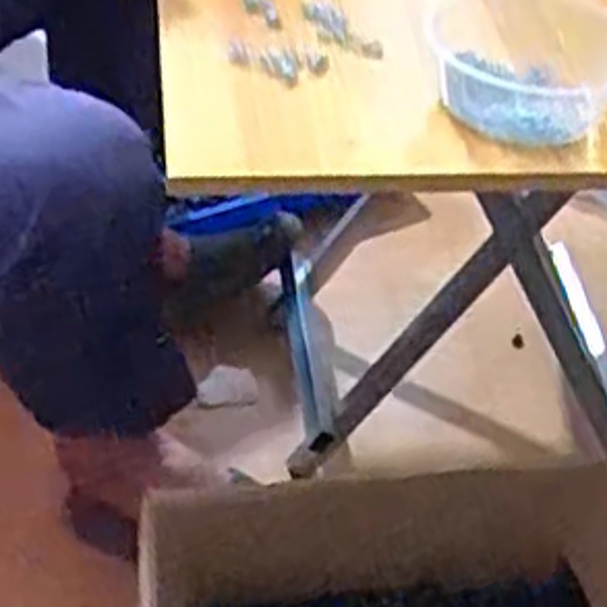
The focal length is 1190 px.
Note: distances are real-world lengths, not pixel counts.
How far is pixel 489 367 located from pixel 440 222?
18.5 centimetres

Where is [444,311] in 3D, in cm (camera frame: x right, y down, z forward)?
(13.6, 0.8, 114.3)

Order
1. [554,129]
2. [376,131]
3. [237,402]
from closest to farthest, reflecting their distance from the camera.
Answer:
1. [554,129]
2. [376,131]
3. [237,402]

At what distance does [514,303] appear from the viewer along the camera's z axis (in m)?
1.375

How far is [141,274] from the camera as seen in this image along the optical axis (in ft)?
3.133

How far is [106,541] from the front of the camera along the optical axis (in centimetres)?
113.2

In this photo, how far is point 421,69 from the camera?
858 millimetres

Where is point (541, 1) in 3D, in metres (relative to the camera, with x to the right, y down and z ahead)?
(0.170, -0.215, 0.849)

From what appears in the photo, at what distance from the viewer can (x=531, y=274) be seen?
3.613 ft

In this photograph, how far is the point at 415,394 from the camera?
4.390ft

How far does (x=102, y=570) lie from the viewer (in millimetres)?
1136

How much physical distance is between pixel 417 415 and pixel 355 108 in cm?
54.4

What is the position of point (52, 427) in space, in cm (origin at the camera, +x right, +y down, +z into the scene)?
(-22.4, 11.2, 108.9)

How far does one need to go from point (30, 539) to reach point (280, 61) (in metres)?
0.521

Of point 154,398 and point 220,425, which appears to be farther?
point 220,425

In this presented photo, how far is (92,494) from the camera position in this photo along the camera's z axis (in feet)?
3.650

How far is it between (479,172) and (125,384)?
0.406m

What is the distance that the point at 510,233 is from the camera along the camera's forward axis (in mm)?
1063

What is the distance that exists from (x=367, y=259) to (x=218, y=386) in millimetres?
243

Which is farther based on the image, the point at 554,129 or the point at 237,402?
the point at 237,402

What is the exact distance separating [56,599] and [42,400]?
20.3cm

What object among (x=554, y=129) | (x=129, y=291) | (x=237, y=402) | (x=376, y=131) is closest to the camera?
(x=554, y=129)
